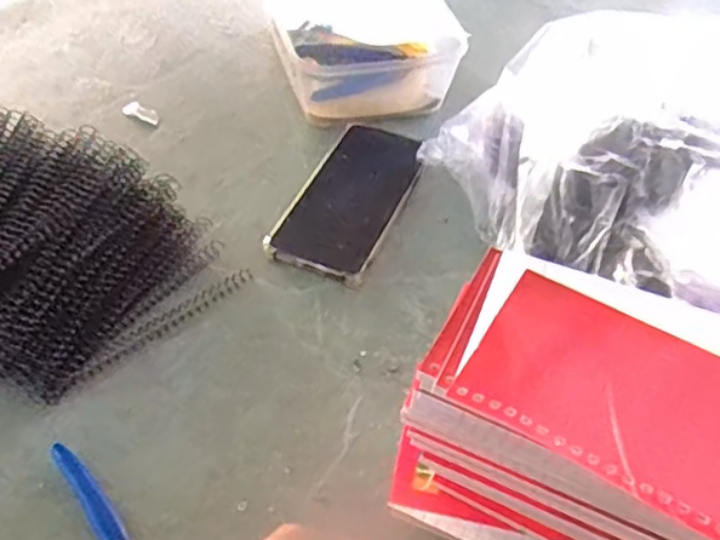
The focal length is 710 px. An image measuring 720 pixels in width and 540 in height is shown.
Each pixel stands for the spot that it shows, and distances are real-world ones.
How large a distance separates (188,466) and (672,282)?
32.1 centimetres

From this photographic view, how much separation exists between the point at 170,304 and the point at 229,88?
285mm

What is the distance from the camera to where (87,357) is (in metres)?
0.464

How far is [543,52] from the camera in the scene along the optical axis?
576 mm

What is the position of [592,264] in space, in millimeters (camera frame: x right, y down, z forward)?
(162, -4, 496)

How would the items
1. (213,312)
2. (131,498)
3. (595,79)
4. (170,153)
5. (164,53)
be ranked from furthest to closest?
(164,53), (170,153), (595,79), (213,312), (131,498)

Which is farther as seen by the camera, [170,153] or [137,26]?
[137,26]

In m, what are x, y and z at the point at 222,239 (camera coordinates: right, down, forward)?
(-0.106, -0.024, 0.548)

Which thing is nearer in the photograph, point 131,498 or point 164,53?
point 131,498

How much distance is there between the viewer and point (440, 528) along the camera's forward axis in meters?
0.326

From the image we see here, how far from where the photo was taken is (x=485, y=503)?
33.4 centimetres

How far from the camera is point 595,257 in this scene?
0.496m

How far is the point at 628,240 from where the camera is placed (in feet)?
1.601

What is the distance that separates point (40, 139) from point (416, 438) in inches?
14.60

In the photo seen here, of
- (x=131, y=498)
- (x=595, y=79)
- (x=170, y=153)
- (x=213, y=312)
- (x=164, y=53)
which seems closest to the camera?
(x=131, y=498)

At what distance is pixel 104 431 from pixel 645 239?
373 mm

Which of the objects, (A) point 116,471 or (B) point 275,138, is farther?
(B) point 275,138

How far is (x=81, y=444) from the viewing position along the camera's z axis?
0.429 metres

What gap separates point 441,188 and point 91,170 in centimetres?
27.3

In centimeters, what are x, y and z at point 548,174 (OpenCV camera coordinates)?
(14.4, -7.2, 54.0)

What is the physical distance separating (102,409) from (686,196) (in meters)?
0.402

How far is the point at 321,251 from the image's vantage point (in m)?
0.539

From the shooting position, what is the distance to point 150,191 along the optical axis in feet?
1.703
